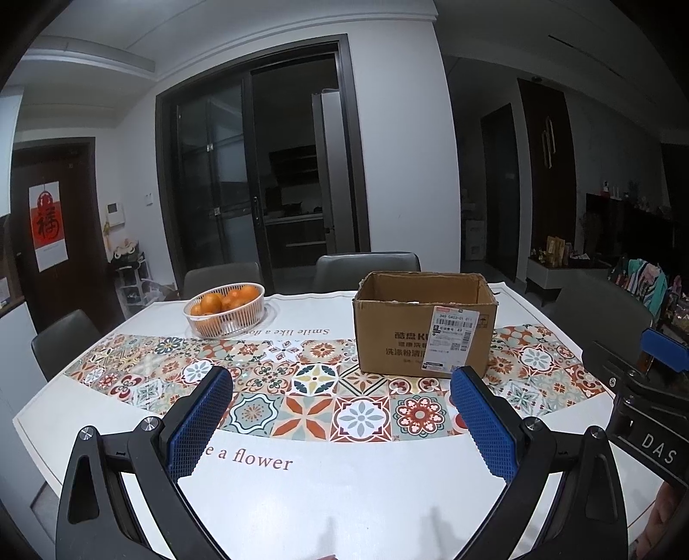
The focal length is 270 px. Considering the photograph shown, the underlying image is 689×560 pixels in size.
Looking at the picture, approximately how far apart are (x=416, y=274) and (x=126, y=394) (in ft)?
2.317

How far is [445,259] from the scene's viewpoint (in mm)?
1618

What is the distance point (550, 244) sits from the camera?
6.415 feet

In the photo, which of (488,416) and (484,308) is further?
(484,308)

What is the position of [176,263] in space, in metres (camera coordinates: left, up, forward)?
(1.346, 0.242, 1.850)

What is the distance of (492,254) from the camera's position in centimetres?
326.6

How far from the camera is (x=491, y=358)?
1.514ft

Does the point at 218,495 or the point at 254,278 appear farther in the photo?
the point at 254,278

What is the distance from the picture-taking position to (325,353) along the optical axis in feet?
1.835

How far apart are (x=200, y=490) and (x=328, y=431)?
8.42 inches

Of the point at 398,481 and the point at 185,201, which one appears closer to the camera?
the point at 398,481

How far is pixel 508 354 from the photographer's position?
1.519 feet

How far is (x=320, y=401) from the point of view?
0.424 m

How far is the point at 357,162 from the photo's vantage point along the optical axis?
146.0 cm

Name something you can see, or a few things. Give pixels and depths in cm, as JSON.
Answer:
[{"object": "open cardboard box", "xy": [423, 329], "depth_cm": 40.7}, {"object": "table", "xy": [302, 486], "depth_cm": 27.0}]

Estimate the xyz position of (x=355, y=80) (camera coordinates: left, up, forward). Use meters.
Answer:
(-0.086, 1.312, 1.250)

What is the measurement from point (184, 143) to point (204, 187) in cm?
45.0

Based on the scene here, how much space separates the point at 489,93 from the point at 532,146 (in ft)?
3.580
